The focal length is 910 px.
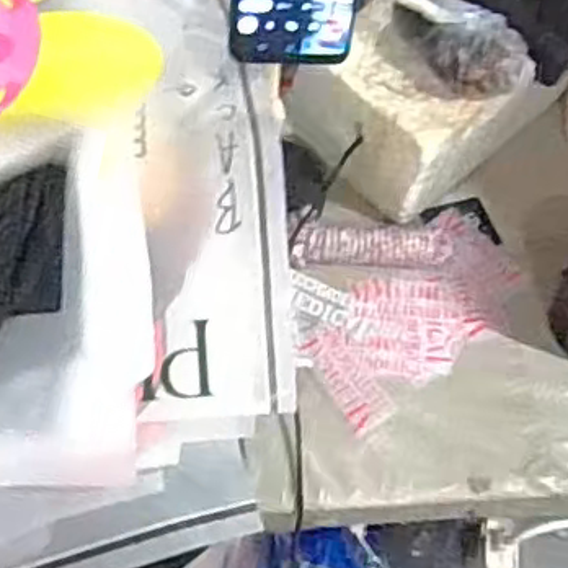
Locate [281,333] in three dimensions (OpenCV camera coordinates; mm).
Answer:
(-2, 29, 554)

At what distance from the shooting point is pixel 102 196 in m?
0.509

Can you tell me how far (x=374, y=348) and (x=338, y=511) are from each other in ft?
0.428

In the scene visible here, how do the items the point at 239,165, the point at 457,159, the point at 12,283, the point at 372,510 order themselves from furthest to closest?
the point at 457,159
the point at 372,510
the point at 239,165
the point at 12,283

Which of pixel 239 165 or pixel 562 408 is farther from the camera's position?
pixel 562 408

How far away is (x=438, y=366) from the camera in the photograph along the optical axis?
0.731 metres

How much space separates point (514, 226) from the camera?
2.694 ft

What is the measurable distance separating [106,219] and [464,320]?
347 millimetres

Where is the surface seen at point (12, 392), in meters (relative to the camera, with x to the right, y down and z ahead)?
(-0.144, 0.058, 0.481)

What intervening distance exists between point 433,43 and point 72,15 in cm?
29.5

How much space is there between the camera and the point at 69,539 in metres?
0.526

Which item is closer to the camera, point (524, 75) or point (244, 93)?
point (244, 93)

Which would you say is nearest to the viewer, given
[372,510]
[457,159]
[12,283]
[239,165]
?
[12,283]

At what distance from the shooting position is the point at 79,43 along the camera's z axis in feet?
1.742

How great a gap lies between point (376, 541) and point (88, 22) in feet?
1.522

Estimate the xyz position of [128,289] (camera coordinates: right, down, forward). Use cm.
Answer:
(-8.8, 0.3, 51.0)

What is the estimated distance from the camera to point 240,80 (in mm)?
593

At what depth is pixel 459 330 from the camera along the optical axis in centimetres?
74.4

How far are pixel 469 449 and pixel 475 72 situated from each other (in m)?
0.276

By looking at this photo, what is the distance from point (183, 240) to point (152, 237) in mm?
19

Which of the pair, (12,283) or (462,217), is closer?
(12,283)

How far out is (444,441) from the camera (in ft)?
2.270

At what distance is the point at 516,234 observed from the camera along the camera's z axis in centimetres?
80.3
